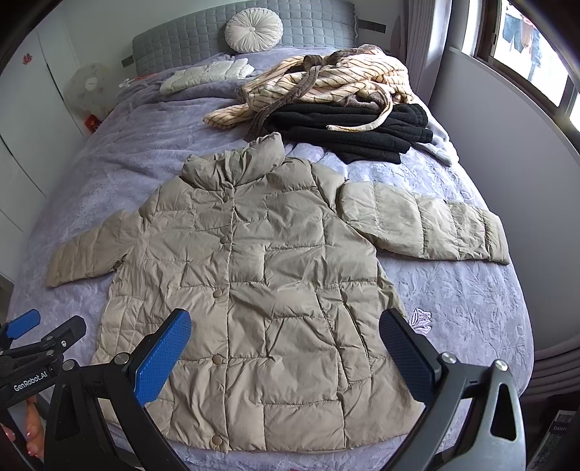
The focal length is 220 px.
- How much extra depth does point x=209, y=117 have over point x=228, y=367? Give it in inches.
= 12.5
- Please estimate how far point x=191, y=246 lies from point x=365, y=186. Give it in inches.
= 13.6
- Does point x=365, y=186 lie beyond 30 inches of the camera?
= No
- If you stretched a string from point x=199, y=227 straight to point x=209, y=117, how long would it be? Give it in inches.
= 15.9
